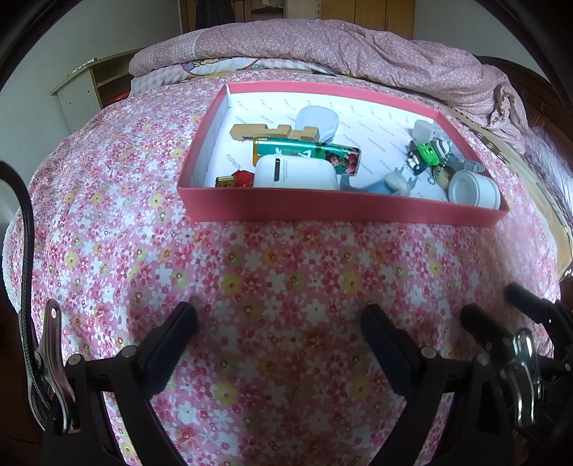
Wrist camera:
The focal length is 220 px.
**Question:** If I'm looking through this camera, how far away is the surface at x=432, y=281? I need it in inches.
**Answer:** 4.7 inches.

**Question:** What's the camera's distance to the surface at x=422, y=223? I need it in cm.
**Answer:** 13.8 centimetres.

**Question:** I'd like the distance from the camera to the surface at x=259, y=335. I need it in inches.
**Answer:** 4.2 inches.

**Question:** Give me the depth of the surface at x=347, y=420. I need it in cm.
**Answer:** 8.2 centimetres.

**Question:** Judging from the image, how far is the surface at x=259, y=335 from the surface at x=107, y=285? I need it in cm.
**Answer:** 11.0 centimetres.

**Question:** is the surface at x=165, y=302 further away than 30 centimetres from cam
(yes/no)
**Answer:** No.

